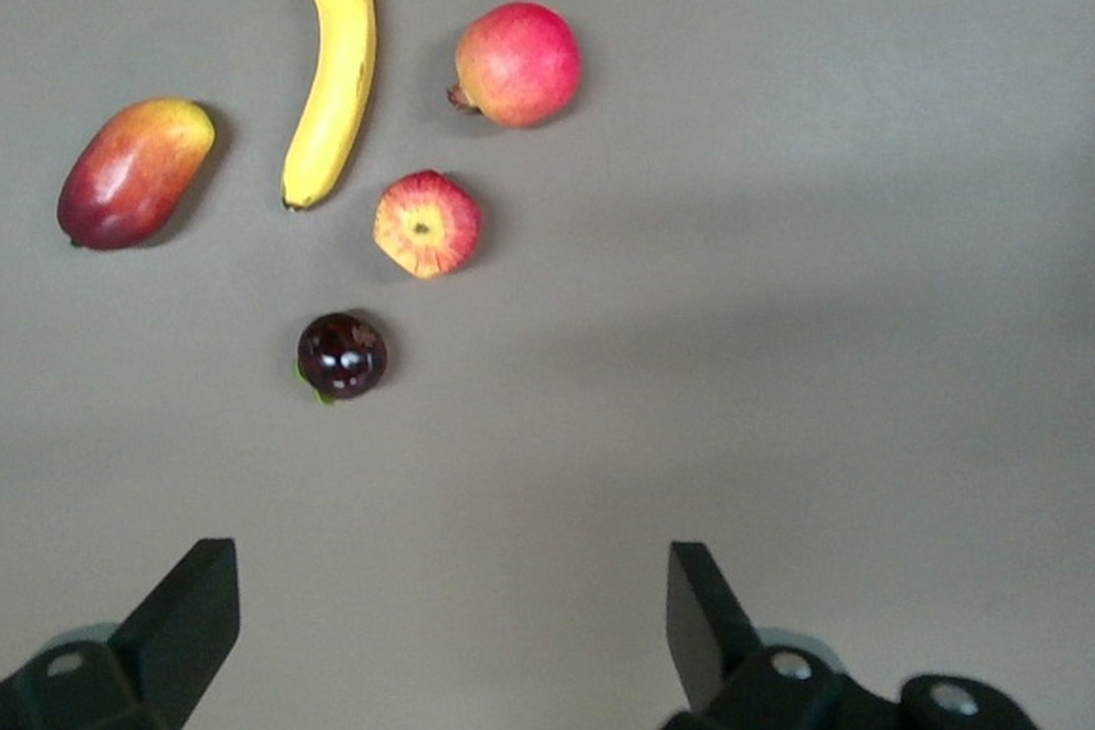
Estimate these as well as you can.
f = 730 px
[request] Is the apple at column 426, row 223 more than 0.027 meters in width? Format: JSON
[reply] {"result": true}
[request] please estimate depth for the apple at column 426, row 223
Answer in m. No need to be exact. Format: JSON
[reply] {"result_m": 0.46}
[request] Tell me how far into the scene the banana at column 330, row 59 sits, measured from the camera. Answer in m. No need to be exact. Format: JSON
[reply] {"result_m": 0.47}
